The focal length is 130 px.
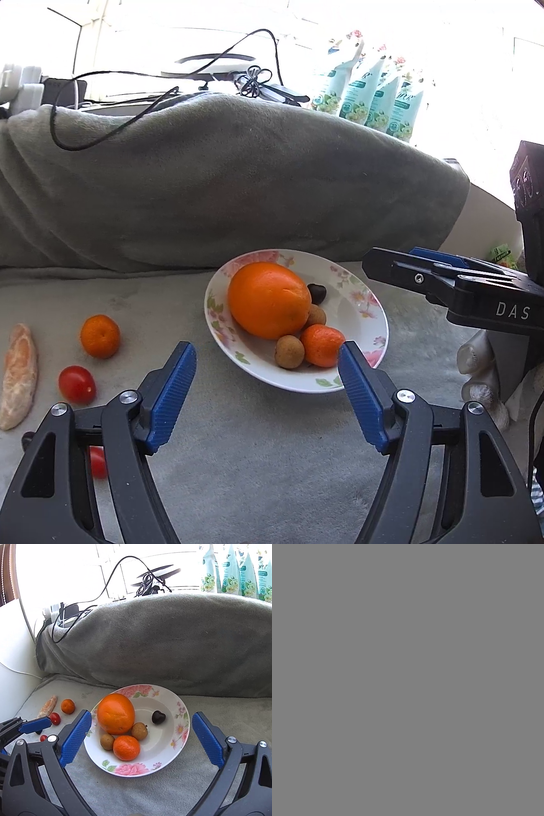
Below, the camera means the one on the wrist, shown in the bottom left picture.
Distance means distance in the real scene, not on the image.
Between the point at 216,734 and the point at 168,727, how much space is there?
0.428 feet

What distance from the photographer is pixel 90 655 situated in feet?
0.86

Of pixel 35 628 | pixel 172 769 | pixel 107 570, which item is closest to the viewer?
pixel 172 769

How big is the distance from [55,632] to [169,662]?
26.6 centimetres

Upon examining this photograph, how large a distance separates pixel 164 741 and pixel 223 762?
13.4cm

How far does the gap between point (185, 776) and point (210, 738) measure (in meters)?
0.12

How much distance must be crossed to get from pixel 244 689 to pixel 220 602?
0.565ft

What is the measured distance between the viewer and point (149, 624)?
0.603ft

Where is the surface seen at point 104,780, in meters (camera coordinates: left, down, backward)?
(0.052, 0.159, -0.152)

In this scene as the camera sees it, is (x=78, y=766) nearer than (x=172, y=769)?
No

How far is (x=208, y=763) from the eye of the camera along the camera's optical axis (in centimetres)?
13.8

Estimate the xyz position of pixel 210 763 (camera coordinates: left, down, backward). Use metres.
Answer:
(-0.107, 0.124, -0.137)

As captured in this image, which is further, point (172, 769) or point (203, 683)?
point (203, 683)

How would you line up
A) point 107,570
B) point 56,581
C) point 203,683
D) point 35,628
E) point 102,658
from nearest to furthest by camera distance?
point 203,683 < point 102,658 < point 35,628 < point 56,581 < point 107,570

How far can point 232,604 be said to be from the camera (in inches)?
4.60

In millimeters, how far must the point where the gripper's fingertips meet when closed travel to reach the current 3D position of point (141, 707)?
119

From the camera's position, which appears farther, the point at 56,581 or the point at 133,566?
the point at 133,566

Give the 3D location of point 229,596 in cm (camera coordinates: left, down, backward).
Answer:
(-13.4, -12.1, -11.9)

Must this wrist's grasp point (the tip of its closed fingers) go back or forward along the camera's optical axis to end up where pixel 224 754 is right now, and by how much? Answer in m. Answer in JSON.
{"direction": "back", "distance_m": 0.075}

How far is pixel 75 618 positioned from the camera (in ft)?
0.97

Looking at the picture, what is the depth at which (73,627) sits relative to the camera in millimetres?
223

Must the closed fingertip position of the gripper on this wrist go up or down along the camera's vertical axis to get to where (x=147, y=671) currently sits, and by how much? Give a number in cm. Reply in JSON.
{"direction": "up", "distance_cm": 4.9}

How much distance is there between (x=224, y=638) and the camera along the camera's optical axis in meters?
0.15

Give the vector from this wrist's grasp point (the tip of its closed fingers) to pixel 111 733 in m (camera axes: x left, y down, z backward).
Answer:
(0.045, 0.052, -0.058)

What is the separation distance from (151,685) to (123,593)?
3.070ft

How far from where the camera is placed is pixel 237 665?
16.7cm

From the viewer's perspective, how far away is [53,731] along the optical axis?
24.8 centimetres
